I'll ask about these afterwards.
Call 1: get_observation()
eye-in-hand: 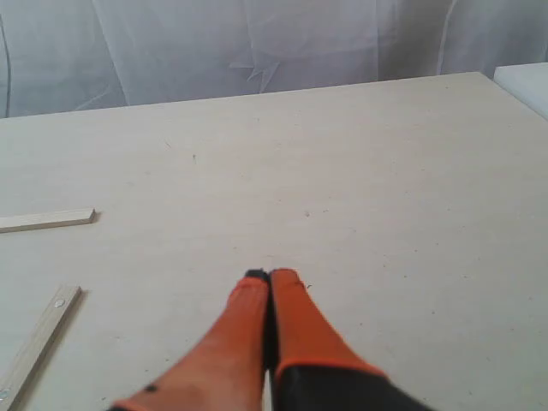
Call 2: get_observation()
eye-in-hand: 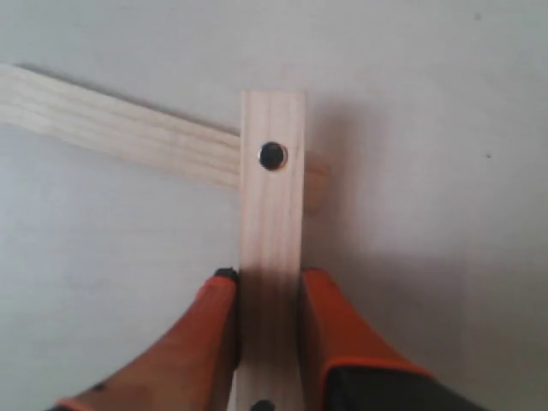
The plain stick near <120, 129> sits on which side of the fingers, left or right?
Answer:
Left.
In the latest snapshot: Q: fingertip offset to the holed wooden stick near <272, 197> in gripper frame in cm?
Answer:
Right: 0.0 cm, up: 3.3 cm, back: 0.3 cm.
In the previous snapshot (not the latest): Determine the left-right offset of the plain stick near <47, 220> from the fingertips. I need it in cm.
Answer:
Left: 22.1 cm.
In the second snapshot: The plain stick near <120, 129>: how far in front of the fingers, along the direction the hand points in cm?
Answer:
2.7 cm.
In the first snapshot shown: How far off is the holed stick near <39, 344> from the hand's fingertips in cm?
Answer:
27.0 cm.
